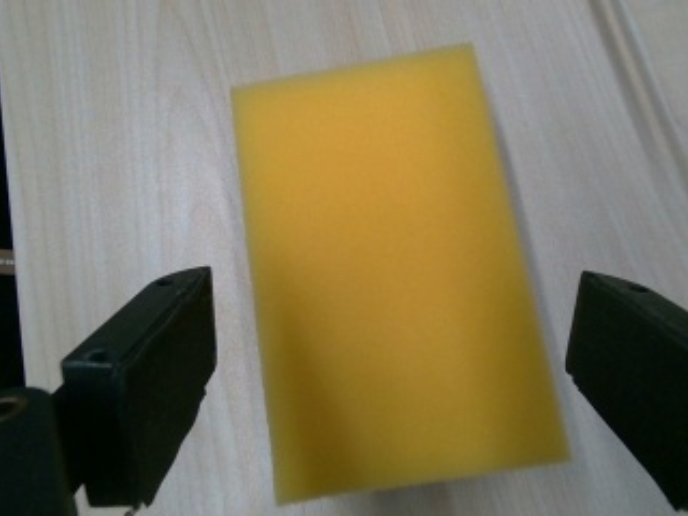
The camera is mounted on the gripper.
- Find a sponge and give the pixel.
- [390, 259]
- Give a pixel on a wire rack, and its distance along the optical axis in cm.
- I can't spot any wire rack.
